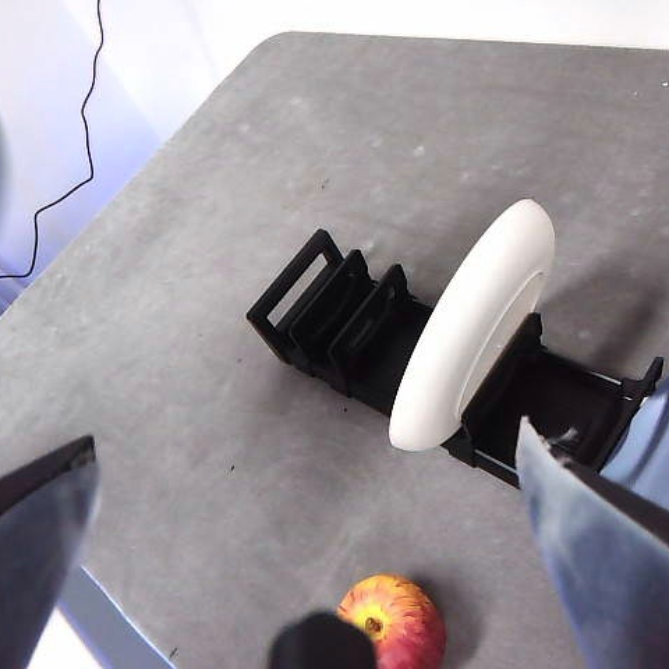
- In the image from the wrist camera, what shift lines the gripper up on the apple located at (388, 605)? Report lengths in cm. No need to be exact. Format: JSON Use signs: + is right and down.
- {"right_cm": 5, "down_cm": 24}
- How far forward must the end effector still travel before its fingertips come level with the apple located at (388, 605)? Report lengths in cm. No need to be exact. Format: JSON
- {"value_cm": 20}
